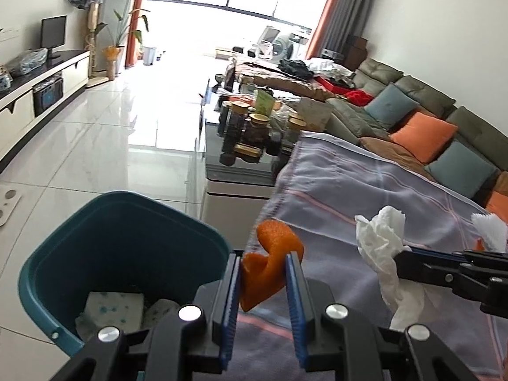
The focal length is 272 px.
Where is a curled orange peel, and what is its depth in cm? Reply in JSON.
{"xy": [269, 263], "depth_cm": 12.9}
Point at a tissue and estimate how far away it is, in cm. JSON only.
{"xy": [380, 237], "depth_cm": 16.8}
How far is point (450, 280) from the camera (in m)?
0.129
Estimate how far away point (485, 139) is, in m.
1.414
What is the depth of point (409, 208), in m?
0.343
